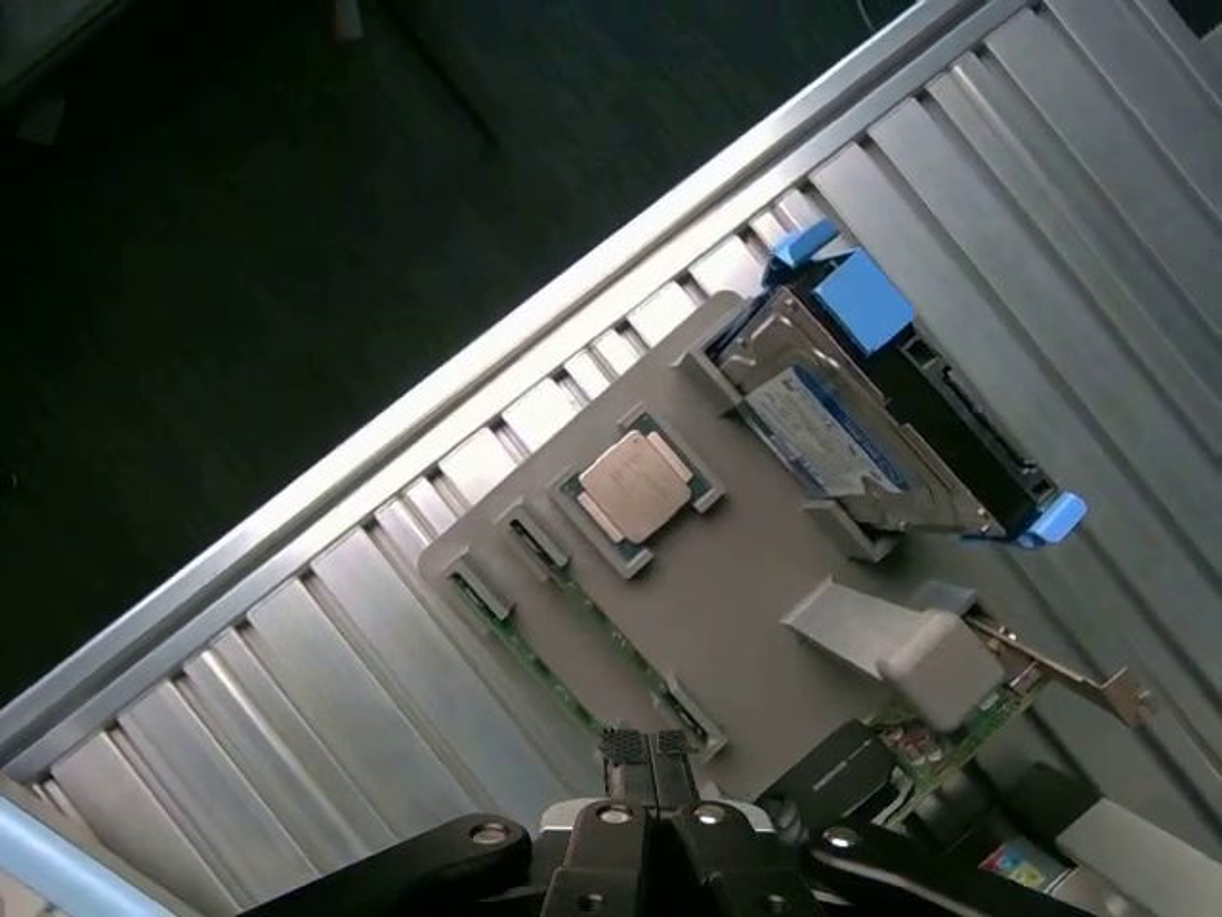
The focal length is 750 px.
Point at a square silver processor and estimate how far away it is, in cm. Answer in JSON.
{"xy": [634, 488], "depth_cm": 35.4}
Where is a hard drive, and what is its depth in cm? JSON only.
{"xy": [850, 396], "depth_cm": 23.9}
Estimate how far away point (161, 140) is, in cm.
125.3
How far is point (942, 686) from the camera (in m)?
0.230
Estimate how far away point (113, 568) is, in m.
1.193
